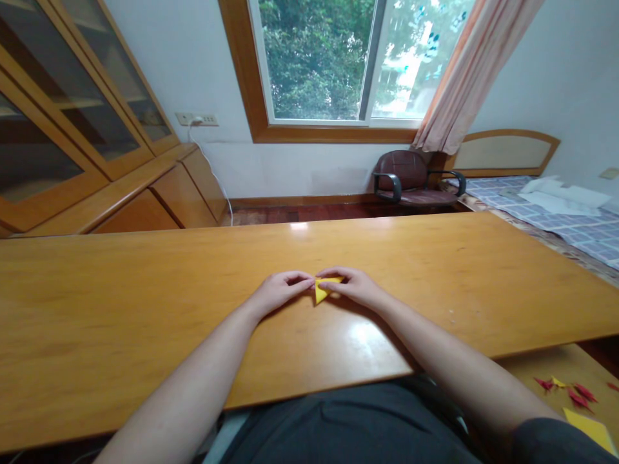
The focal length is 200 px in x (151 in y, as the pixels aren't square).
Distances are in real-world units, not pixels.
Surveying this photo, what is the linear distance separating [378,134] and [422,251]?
1.488 m

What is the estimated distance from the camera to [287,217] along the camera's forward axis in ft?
6.270

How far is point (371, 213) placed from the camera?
1868 mm

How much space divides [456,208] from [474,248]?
1.180 m

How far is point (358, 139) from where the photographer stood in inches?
61.49

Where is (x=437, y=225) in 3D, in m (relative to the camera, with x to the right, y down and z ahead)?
(0.416, -0.030, 0.618)

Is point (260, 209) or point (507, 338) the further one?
point (260, 209)

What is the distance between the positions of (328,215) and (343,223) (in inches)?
49.75

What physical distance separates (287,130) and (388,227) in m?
1.365

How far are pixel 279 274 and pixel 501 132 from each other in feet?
7.030

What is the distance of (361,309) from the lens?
40.0cm

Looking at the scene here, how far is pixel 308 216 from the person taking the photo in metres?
1.893

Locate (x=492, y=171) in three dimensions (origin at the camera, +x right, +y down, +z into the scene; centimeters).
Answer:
(161.5, -70.9, 162.5)

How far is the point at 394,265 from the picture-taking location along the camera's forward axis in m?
0.489

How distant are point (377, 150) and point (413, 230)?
56.49 inches

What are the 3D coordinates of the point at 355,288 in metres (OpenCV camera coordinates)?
(0.086, 0.139, 0.366)

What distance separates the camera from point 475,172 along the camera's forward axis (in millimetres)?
1637

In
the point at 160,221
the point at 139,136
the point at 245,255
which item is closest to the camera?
the point at 245,255

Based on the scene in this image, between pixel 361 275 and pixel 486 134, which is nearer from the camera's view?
pixel 361 275

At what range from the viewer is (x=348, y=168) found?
5.838 feet

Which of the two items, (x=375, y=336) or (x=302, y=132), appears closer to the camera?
(x=375, y=336)

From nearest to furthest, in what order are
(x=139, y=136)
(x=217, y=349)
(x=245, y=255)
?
(x=217, y=349) → (x=245, y=255) → (x=139, y=136)

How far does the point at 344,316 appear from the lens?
0.389 meters
